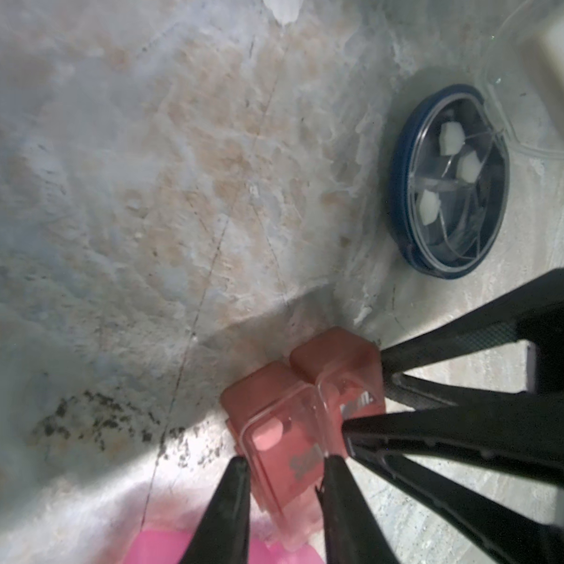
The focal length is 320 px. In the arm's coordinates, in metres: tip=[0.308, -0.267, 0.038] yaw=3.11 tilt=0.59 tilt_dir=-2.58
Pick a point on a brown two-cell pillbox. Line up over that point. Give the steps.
Brown two-cell pillbox: at (280, 454)
Going straight down, the gripper lands at: (272, 444)
Gap right in the image ≈ 0.003 m
Gap up in the image ≈ -0.004 m
Image right, in the arm's axes = (cos(yaw), sin(yaw)) = (cos(3.11), sin(3.11)) = (-1.000, 0.032)
Image up, in the arm's axes = (-sin(yaw), cos(yaw)) = (-0.032, -1.000)
Move = gap right × image right + gap up × image up = 0.003 × (-1.000, 0.032) + (-0.004) × (-0.032, -1.000) = (-0.003, 0.004) m
Goal = tip + move = (0.308, -0.267) + (-0.003, 0.004) = (0.305, -0.263) m
Length of the move = √((-0.003)² + 0.004²) = 0.005 m
Lined up before moving (within 0.02 m)? 0.005 < 0.02, so yes
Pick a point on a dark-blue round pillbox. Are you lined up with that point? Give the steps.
Dark-blue round pillbox: at (450, 181)
Going straight down, the gripper lands at: (272, 444)
Gap right in the image ≈ 0.092 m
Gap up in the image ≈ 0.086 m
Image right, in the arm's axes = (cos(yaw), sin(yaw)) = (cos(3.11), sin(3.11)) = (-1.000, 0.032)
Image up, in the arm's axes = (-sin(yaw), cos(yaw)) = (-0.032, -1.000)
Move = gap right × image right + gap up × image up = 0.092 × (-1.000, 0.032) + 0.086 × (-0.032, -1.000) = (-0.095, -0.083) m
Goal = tip + move = (0.308, -0.267) + (-0.095, -0.083) = (0.213, -0.350) m
Length of the move = √((-0.095)² + (-0.083)²) = 0.126 m
Lined up (within 0.02 m)? 0.126 ≥ 0.02, so no
